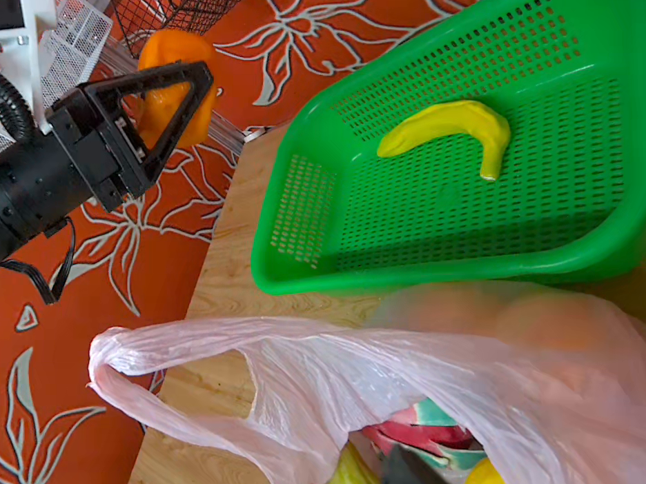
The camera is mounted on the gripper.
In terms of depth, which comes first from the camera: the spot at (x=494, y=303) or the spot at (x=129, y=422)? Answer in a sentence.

Depth-wise, of the spot at (x=494, y=303) and the spot at (x=129, y=422), the nearer is the spot at (x=494, y=303).

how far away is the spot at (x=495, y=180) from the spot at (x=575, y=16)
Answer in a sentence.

In the real scene, the spot at (x=575, y=16) and the spot at (x=495, y=180) are separated by 14.1 centimetres, point to point.

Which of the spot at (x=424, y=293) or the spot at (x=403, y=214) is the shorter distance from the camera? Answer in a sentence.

Of the spot at (x=424, y=293) and the spot at (x=403, y=214), the camera is closer to the spot at (x=424, y=293).

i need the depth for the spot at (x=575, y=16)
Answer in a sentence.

The depth of the spot at (x=575, y=16) is 47.0 centimetres.

